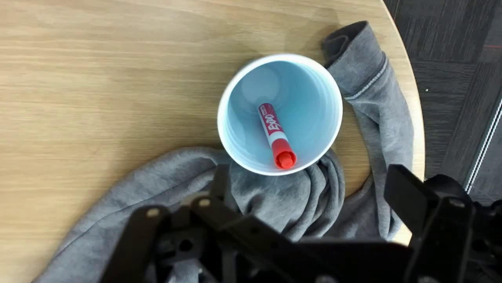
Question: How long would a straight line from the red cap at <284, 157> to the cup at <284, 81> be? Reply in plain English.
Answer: 11.2 centimetres

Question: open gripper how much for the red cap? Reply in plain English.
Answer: Something like 1.6 centimetres.

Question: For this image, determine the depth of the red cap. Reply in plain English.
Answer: Approximately 22.7 centimetres.

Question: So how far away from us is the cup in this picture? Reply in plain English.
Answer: That's 30.8 centimetres.

